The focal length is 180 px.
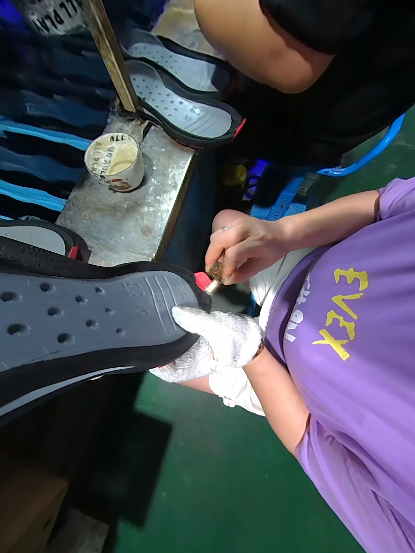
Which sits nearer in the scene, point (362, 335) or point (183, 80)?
point (362, 335)

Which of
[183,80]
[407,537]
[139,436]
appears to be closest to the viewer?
[407,537]

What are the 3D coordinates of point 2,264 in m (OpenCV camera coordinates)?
(-0.126, -0.007, 0.110)

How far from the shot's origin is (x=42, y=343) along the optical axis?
0.10 meters

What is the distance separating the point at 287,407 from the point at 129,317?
0.25 metres

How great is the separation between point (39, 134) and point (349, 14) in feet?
2.43

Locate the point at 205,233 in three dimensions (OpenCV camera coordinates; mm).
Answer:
(-9, -182, 770)

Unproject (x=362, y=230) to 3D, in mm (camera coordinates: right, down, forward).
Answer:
(213, -63, 248)

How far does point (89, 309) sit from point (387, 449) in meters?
0.25

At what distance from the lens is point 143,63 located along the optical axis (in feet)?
1.41

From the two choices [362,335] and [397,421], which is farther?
[362,335]

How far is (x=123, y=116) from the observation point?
454mm

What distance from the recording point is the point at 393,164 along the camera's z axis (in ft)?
3.78

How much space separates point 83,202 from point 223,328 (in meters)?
0.42

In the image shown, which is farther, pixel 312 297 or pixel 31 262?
pixel 312 297

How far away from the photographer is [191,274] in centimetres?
28.5

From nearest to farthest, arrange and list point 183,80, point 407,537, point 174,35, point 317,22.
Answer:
point 407,537
point 317,22
point 183,80
point 174,35

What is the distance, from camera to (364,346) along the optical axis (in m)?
0.18

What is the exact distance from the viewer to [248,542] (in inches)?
32.61

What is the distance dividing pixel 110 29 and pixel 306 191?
0.79m

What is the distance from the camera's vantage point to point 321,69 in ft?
0.81

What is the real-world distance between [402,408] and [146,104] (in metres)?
0.62

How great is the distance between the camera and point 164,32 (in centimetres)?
53.4
